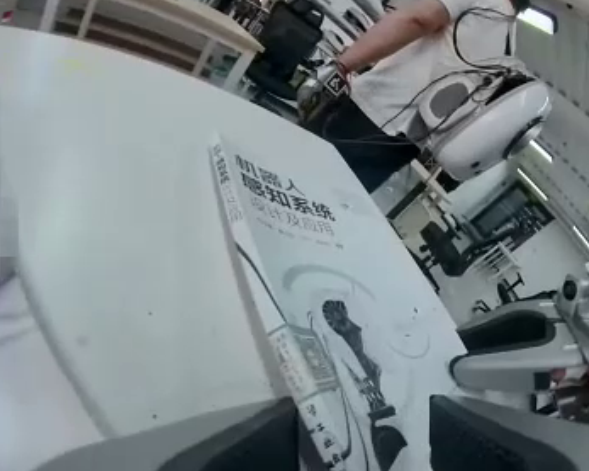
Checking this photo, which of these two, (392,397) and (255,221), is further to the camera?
(255,221)

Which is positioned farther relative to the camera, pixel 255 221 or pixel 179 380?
pixel 255 221

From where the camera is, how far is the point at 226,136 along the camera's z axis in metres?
0.25

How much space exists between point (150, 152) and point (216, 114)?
0.422 ft

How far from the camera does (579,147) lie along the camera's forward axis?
226.7 cm

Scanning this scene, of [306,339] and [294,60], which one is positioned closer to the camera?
[306,339]

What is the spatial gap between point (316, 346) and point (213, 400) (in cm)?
5.9

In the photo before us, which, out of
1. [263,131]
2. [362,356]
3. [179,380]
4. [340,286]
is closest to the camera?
[179,380]

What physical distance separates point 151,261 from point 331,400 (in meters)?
0.11

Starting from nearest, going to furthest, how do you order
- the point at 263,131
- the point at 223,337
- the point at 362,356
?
the point at 223,337
the point at 362,356
the point at 263,131

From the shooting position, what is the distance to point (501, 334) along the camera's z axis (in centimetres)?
16.9

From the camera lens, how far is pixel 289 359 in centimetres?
10.5

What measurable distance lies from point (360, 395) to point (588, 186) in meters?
5.45

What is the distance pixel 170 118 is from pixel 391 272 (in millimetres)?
250

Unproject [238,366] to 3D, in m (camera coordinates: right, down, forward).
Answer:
(-0.026, 0.054, 0.101)

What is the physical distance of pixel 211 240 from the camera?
0.481 feet

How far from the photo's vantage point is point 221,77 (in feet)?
9.69

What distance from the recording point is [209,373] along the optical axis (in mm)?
93

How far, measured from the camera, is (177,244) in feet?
0.43

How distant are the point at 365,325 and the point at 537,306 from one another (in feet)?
0.55

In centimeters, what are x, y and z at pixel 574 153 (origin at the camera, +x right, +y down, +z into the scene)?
(420.8, -152.5, 247.8)

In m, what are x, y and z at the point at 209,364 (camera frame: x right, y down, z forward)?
(-0.036, 0.050, 0.096)

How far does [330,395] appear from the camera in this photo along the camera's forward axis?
0.11 metres
